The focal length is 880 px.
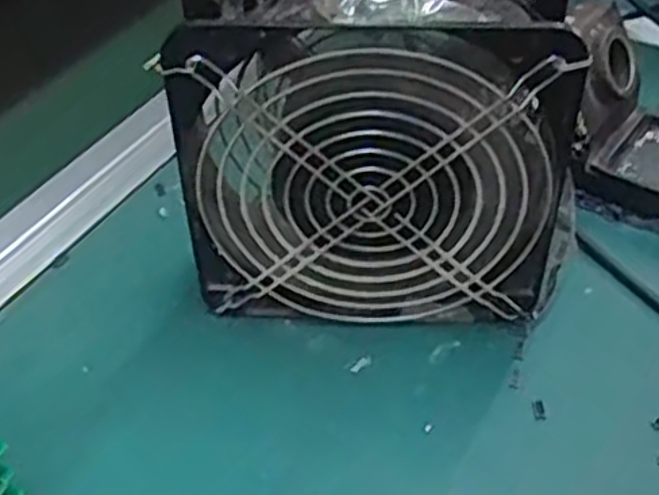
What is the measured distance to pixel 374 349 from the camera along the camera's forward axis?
0.386 meters

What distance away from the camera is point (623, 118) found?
46.0 centimetres

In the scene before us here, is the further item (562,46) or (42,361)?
(42,361)

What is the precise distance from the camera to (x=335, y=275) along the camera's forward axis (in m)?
0.376

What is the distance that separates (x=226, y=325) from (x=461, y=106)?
0.153 metres

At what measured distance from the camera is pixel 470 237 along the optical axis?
0.356 m

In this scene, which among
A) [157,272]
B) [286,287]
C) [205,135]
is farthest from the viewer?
[157,272]

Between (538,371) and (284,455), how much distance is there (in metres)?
0.114

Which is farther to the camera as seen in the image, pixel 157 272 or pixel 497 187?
pixel 157 272

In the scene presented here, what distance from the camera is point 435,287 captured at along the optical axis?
1.243 ft

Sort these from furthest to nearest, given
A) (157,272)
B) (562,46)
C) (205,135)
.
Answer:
(157,272), (205,135), (562,46)

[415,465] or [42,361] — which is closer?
[415,465]

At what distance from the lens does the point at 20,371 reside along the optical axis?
1.264 feet

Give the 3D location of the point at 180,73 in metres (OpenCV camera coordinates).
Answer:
(-0.053, -0.061, 0.310)

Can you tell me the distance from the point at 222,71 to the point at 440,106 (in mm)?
79

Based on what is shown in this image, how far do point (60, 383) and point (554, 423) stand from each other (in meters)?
0.209

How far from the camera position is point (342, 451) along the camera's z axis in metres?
0.349

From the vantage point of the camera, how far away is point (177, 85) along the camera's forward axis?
318 mm

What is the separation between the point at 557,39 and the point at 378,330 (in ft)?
0.510

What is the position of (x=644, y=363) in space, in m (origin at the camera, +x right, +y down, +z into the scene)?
(0.136, 0.050, 0.379)

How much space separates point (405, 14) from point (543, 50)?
1.93 inches

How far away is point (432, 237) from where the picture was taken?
0.357 m

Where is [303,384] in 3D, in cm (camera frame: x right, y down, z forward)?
(-1.1, 5.8, 37.3)
